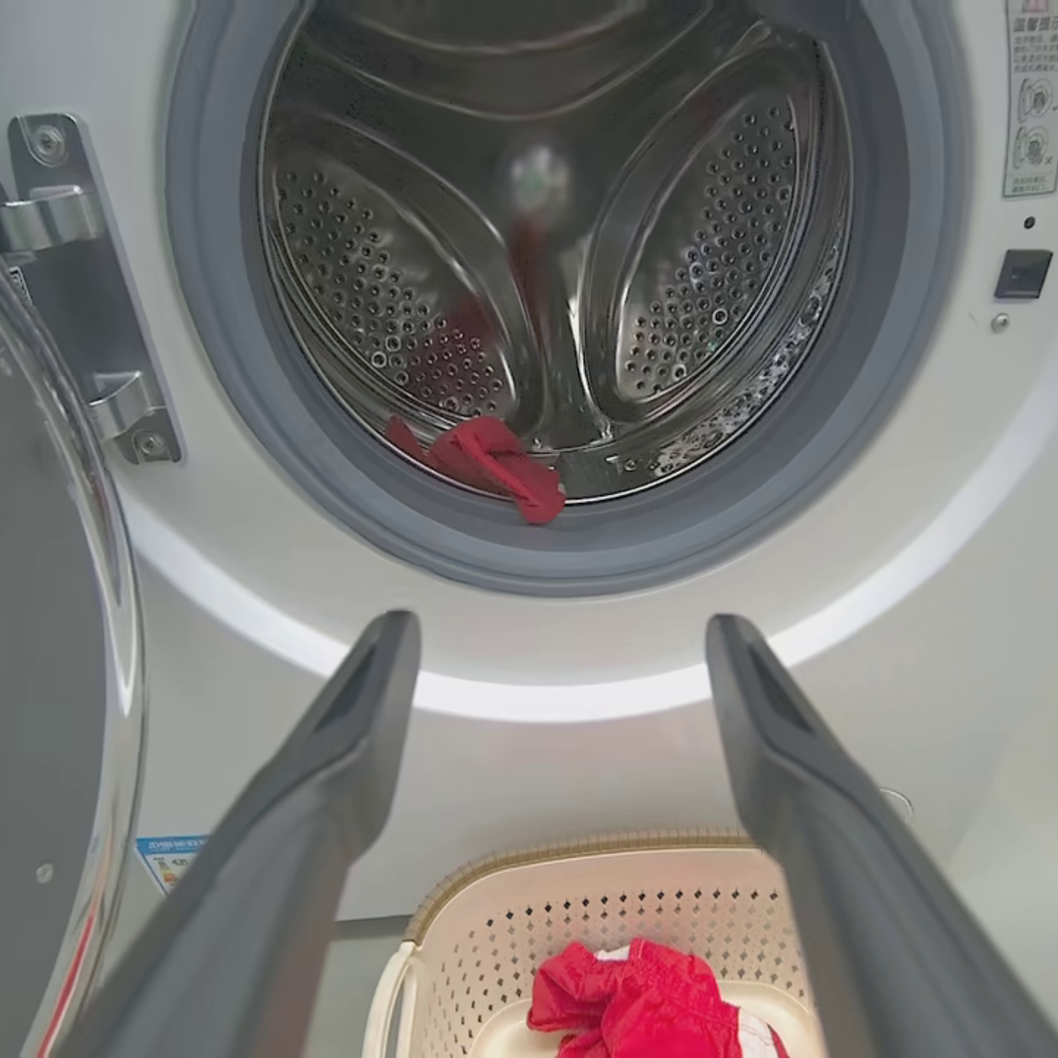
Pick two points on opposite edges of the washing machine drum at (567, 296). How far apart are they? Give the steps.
Real size ~ 30.8 cm
Edges: (187, 296), (938, 296)
Apparent size = 938 - 187 = 751 px
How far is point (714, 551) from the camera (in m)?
0.362
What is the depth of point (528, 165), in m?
0.606
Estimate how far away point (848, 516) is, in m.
0.362
